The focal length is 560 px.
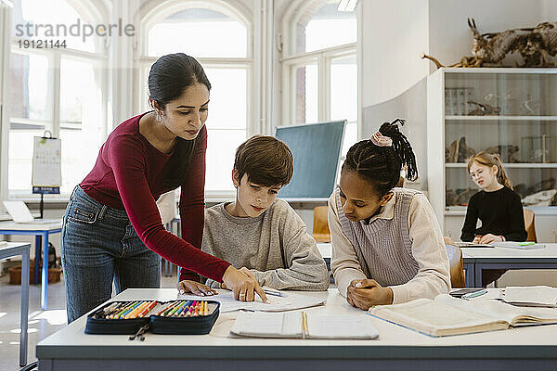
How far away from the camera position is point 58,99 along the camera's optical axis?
6.02 m

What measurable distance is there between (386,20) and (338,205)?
441 centimetres

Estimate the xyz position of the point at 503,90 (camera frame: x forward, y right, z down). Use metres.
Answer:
(4.56, 1.84, -0.78)

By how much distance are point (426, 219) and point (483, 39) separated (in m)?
3.61

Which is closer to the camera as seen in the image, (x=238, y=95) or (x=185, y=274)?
(x=185, y=274)

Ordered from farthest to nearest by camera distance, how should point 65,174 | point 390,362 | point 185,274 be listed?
1. point 65,174
2. point 185,274
3. point 390,362

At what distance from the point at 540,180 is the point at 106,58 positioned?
4.66 meters

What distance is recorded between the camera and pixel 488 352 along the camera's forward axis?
0.94 metres

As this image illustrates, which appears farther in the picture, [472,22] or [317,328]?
[472,22]

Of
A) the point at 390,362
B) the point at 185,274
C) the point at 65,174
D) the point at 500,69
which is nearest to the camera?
the point at 390,362

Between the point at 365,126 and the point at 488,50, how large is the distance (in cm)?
165

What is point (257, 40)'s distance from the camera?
6.39m

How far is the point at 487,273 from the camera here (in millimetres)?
2732

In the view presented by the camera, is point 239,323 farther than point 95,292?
No

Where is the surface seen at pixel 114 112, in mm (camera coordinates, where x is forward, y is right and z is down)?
(6238, -1829, -814)

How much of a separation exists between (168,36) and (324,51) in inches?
72.6

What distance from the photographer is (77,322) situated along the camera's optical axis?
3.61ft

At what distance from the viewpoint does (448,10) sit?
15.8 feet

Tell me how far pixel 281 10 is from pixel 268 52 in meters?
0.51

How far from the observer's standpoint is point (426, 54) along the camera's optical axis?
190 inches

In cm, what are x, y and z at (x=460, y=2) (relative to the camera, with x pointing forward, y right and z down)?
(484, 158, -159)

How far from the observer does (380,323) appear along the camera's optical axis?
112 centimetres

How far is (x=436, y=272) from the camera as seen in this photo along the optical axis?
1.43 metres
